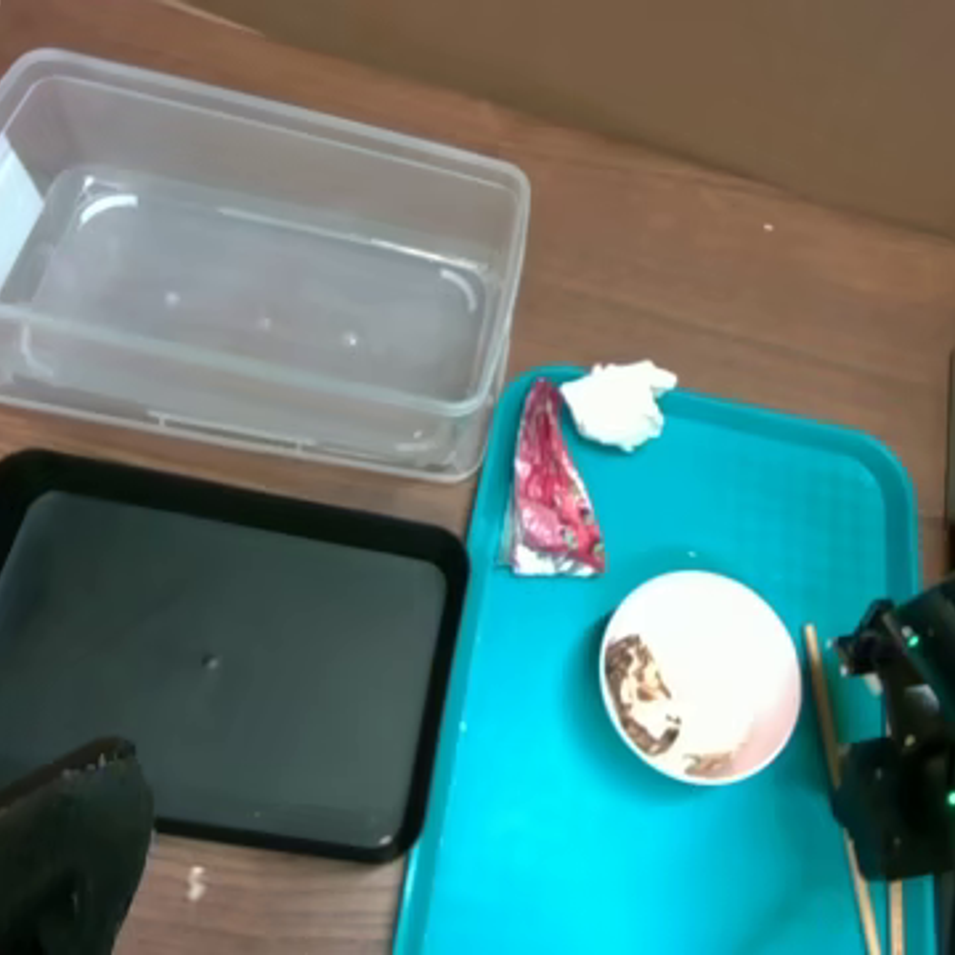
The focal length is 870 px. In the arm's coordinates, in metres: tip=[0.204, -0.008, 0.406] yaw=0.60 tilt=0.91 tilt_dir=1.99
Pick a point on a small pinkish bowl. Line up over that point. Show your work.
Small pinkish bowl: at (701, 619)
Going straight down, the gripper lands at: (390, 856)
Gap right in the image ≈ 0.175 m
Gap up in the image ≈ 0.135 m
Image right, in the arm's axes = (cos(yaw), sin(yaw)) = (cos(0.60), sin(0.60)) = (0.825, 0.565)
Image up, in the arm's axes = (-sin(yaw), cos(yaw)) = (-0.565, 0.825)
Move = gap right × image right + gap up × image up = 0.175 × (0.825, 0.565) + 0.135 × (-0.565, 0.825) = (0.068, 0.210) m
Goal = tip + move = (0.204, -0.008) + (0.068, 0.210) = (0.272, 0.202) m
Distance to move = √(0.068² + 0.210²) = 0.221 m
Lined up before moving (within 0.02 m)? 0.221 ≥ 0.02, so no
